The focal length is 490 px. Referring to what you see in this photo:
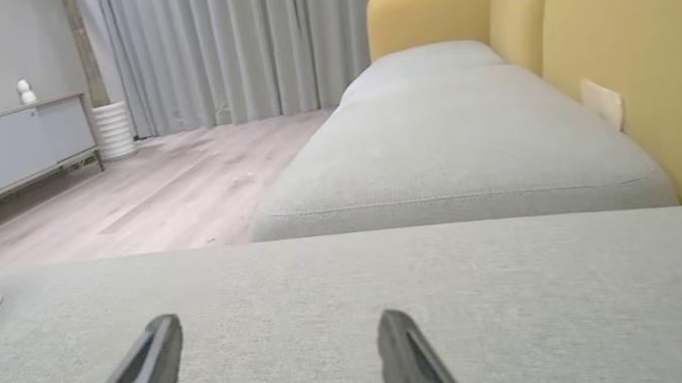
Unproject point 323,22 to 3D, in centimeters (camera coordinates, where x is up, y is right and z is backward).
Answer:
(120.5, -14.8, -384.9)

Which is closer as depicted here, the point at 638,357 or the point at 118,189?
the point at 638,357

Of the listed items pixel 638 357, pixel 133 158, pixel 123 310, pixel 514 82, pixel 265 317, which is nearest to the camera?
pixel 638 357

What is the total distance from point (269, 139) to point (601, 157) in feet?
8.583

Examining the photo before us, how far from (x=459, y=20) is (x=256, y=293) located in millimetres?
2703

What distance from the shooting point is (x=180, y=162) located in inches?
117.67

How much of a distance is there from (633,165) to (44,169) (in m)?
2.794

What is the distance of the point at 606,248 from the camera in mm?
370

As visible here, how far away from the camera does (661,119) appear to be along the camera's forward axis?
2.475 feet

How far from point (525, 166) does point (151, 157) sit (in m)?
3.039

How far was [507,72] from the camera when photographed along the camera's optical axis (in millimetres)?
1433

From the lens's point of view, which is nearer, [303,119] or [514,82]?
[514,82]

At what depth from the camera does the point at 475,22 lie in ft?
9.188

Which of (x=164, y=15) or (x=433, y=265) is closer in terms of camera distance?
(x=433, y=265)

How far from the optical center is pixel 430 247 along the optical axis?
0.414 metres

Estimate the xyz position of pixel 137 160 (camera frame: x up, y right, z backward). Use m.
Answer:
(0.227, -1.402, -3.323)

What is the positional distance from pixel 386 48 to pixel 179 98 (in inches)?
77.35

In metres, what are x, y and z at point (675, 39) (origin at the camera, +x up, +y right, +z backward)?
(0.190, 0.427, -0.725)

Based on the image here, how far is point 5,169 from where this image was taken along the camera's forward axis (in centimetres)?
233.3

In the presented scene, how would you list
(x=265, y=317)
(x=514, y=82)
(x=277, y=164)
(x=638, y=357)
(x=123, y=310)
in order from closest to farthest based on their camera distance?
(x=638, y=357) → (x=265, y=317) → (x=123, y=310) → (x=514, y=82) → (x=277, y=164)

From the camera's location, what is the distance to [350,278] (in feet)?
1.217

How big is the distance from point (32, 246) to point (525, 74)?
186.1cm

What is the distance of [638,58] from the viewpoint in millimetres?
848
